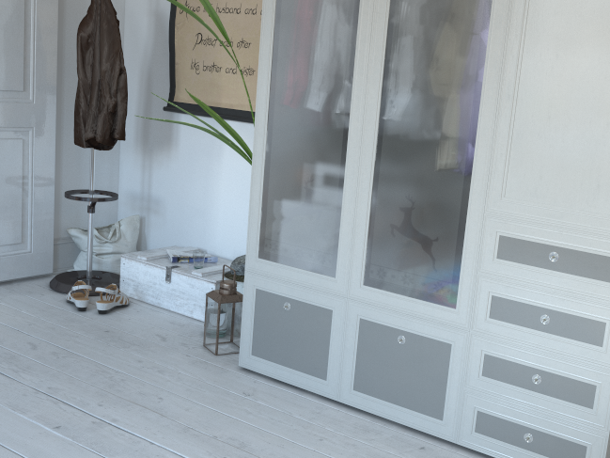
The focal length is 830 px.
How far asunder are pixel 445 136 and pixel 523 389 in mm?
2721

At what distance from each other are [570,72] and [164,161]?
2.62 m

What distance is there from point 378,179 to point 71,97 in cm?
219

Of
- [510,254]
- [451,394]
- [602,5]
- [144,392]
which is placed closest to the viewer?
[602,5]

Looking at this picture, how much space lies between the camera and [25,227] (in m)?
4.21

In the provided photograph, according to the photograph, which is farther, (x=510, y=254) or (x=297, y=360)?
(x=297, y=360)

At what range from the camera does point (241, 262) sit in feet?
12.1

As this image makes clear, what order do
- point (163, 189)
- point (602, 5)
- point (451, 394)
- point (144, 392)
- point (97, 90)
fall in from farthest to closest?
1. point (163, 189)
2. point (97, 90)
3. point (144, 392)
4. point (451, 394)
5. point (602, 5)

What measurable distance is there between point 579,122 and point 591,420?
87 centimetres

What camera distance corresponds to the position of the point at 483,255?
100 inches

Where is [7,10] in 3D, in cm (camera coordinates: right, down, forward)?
(-136, -100, 392)

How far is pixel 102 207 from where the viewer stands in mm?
4658

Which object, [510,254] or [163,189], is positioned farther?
[163,189]

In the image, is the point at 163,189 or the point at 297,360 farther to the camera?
the point at 163,189

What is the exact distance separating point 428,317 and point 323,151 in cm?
290

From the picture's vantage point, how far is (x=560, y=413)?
8.01 feet

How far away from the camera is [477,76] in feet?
16.9

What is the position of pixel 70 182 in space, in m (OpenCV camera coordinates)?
(-1.23, -0.24, 4.46)

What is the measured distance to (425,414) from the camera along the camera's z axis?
8.99 feet

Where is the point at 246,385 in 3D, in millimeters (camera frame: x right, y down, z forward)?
(-214, 576, 3087)

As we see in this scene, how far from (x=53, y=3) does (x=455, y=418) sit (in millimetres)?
2796

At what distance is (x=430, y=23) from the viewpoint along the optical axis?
527 centimetres

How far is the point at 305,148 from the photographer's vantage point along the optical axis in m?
5.95
